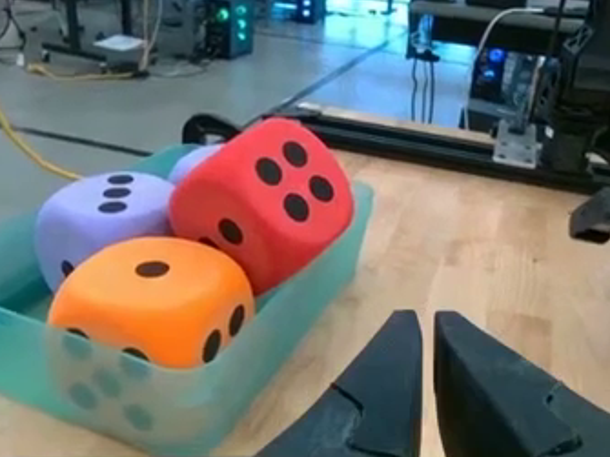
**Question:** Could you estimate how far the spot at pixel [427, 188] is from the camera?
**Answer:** about 0.632 m

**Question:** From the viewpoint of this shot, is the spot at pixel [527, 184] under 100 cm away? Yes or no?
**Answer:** yes

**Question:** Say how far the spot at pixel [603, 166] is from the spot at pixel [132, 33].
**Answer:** about 4.156 m

